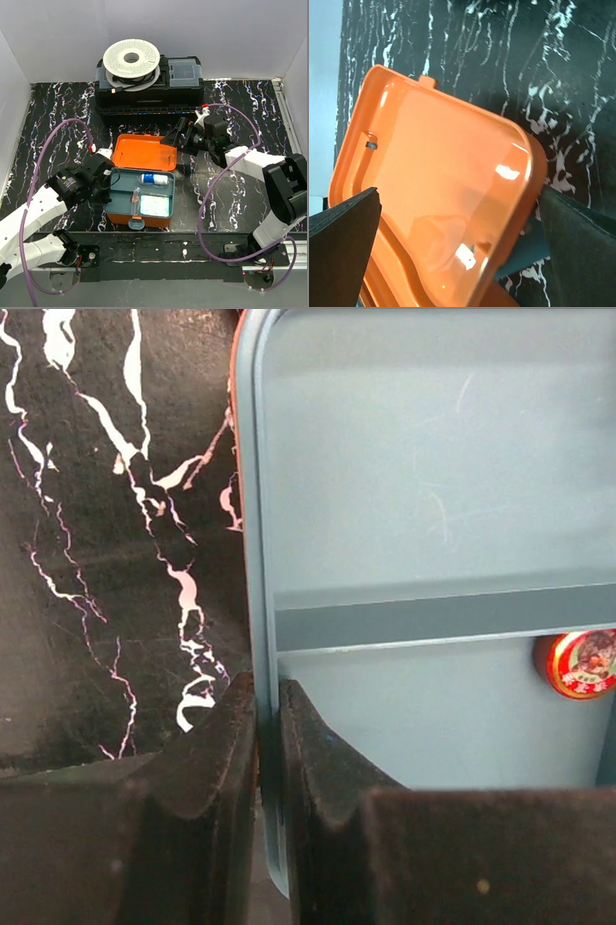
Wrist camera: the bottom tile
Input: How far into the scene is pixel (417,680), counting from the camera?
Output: 17.3 centimeters.
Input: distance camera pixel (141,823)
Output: 3.3 centimeters.
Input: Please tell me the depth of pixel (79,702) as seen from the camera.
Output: 25.3 centimeters.
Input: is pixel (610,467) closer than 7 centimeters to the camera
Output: Nope.
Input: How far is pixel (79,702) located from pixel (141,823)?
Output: 24.2 centimeters.
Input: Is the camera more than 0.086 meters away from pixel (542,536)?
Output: Yep.
